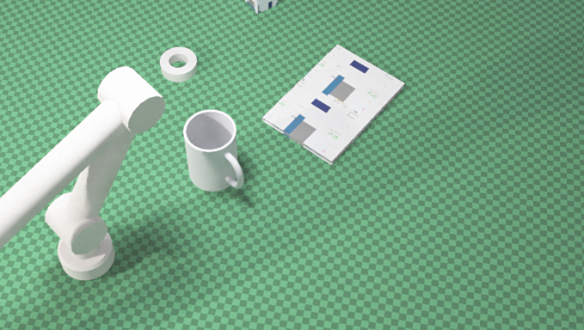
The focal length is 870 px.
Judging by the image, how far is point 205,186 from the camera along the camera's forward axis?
1.318m

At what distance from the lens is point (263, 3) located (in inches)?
60.28

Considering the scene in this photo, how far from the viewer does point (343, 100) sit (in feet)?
4.666

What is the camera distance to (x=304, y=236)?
128.7 cm

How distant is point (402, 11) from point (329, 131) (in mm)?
307

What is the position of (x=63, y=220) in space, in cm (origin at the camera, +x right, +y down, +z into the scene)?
(-30.3, 7.4, 115.4)

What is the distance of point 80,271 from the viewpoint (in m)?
1.212

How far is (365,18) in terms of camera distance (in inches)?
60.67

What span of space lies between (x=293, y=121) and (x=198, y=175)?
19.0cm

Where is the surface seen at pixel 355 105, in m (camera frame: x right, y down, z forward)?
(0.103, -0.097, 1.416)

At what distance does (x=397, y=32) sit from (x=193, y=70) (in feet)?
1.190

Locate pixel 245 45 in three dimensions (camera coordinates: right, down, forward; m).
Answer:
(-0.080, -0.206, 1.500)

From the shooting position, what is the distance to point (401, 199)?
1327mm

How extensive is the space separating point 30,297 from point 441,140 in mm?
666

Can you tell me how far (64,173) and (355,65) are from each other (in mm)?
588

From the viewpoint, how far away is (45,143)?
1373mm

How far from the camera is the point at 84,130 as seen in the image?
106.2 centimetres

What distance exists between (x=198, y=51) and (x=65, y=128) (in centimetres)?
26.2
